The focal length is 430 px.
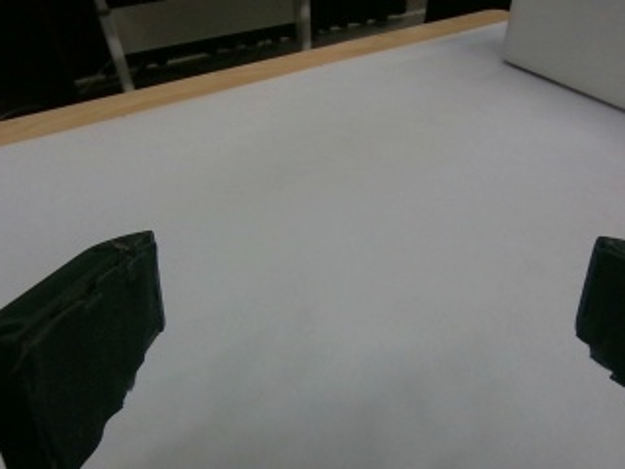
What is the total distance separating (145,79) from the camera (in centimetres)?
194.0

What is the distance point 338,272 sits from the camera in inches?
9.01

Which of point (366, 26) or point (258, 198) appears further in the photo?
point (366, 26)

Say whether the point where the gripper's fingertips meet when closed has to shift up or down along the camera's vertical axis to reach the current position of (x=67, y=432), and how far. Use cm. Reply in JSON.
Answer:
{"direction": "down", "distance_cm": 2.1}

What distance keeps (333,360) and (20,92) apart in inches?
72.33

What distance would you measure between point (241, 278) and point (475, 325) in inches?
4.76

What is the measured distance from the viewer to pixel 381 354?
0.191m

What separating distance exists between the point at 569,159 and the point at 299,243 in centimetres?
21.4

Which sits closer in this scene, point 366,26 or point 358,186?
point 358,186

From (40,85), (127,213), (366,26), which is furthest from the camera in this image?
(366,26)

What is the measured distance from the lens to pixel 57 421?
0.201 feet

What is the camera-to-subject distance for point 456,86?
1.309 feet

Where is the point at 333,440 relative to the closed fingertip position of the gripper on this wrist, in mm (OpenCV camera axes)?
(-6, 72, 51)

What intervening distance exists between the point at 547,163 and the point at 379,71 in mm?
200

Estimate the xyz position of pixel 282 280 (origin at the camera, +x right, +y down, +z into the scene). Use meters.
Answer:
(-0.016, 0.024, 0.225)

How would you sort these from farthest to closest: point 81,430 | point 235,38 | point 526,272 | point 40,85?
1. point 235,38
2. point 40,85
3. point 526,272
4. point 81,430

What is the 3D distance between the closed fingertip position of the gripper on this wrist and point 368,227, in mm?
143

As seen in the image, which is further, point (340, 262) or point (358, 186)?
point (358, 186)

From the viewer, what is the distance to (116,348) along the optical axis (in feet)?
0.245

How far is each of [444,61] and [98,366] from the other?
46.3 cm

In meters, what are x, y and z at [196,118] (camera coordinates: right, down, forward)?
(-0.097, -0.098, 0.361)

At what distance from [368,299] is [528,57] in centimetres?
34.1

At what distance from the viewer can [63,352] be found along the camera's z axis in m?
0.062

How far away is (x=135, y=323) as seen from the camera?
8.0 cm

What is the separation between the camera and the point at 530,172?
0.293m

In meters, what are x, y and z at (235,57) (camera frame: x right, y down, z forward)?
(-0.375, -0.865, 2.091)

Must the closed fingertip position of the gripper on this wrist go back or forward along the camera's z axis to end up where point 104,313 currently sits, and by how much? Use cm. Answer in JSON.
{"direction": "back", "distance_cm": 4.2}
